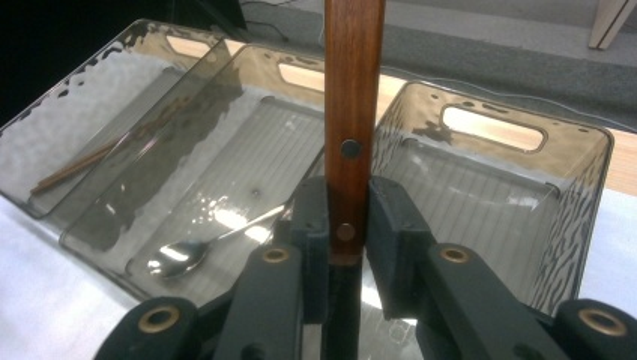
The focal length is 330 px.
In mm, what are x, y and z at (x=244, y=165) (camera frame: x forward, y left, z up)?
(362, 82, 16)

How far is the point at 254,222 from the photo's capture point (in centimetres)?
32.0

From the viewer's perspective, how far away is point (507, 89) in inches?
55.44

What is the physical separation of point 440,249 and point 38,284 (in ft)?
1.332

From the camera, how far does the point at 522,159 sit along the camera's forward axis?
291 mm

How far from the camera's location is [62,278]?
1.059ft

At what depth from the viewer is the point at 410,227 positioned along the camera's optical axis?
70 mm

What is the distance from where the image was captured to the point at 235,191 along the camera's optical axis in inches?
13.59

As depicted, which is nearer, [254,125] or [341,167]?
[341,167]

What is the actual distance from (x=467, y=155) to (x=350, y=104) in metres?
0.282

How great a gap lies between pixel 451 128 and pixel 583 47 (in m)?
1.513

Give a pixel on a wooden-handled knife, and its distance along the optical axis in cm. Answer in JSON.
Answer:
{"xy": [353, 113], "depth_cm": 8.0}

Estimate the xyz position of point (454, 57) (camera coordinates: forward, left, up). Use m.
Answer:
(1.534, -0.644, 0.578)

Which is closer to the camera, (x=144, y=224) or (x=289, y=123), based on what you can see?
(x=144, y=224)

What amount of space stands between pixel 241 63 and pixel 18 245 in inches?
12.33

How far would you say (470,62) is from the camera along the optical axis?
1511 mm

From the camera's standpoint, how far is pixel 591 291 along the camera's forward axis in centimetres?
24.8

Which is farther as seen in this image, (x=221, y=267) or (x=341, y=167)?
(x=221, y=267)
